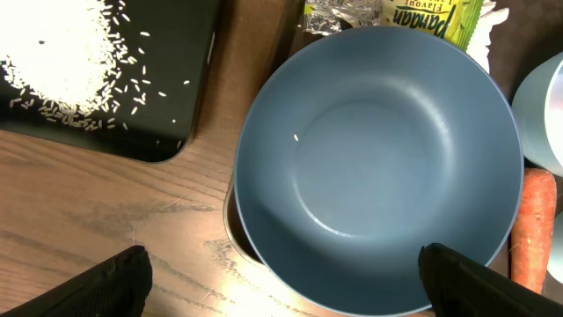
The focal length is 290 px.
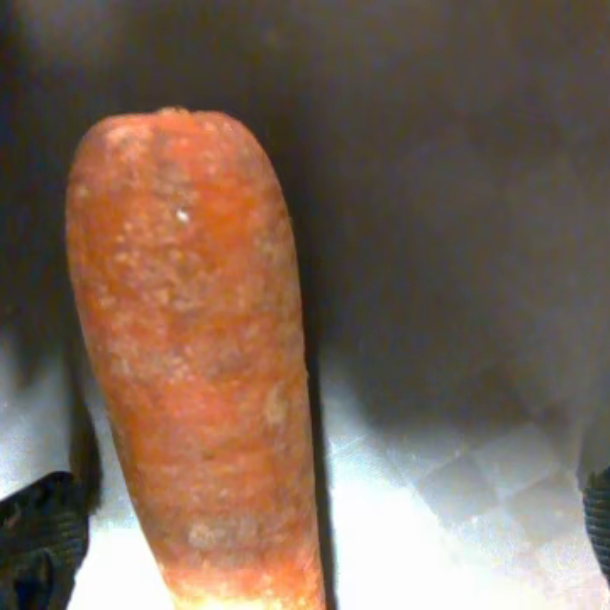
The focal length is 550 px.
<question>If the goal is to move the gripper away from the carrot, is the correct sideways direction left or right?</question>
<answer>right</answer>
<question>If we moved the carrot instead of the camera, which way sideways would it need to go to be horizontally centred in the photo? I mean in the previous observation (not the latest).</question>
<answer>left</answer>
